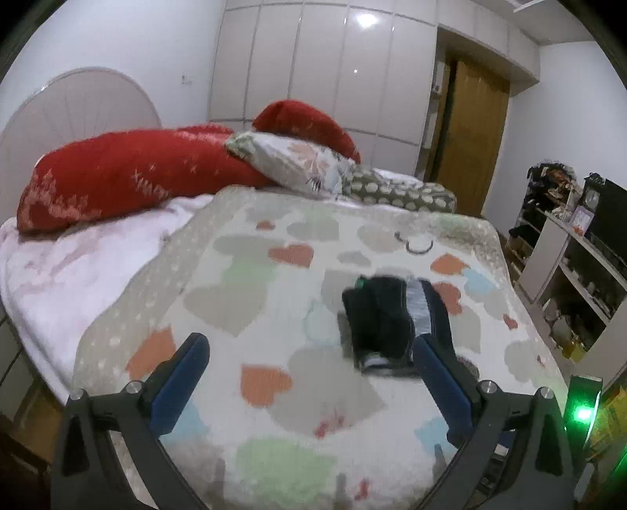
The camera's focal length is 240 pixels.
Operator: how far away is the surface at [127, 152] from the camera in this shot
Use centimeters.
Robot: 48.3
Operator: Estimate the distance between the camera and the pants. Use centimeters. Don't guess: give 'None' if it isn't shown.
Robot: 26.9
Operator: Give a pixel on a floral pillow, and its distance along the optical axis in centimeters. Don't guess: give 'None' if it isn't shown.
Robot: [294, 161], 73.4 centimetres
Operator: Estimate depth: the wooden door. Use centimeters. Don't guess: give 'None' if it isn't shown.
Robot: 207.9
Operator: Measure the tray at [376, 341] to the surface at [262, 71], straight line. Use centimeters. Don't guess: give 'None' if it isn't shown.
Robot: None
